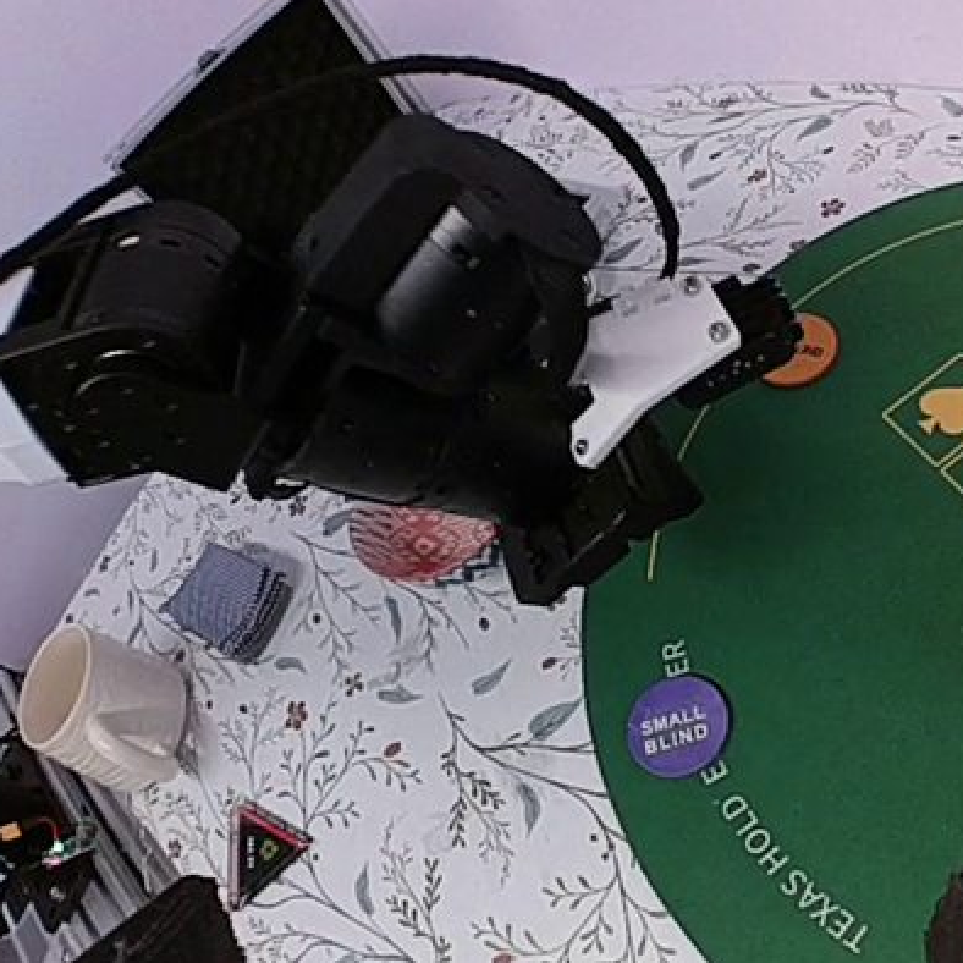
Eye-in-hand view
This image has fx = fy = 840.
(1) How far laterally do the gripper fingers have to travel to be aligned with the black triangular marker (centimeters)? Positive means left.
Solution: 17.3
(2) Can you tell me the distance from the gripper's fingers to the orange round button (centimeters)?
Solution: 38.8
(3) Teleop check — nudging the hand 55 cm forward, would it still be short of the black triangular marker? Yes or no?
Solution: No.
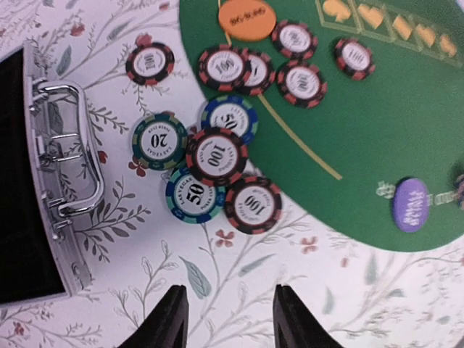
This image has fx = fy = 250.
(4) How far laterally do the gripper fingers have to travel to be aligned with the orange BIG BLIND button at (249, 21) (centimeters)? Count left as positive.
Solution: -1.5
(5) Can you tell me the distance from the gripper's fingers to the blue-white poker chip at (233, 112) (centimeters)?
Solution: 12.1
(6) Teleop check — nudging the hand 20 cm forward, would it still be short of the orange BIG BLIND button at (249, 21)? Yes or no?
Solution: No.
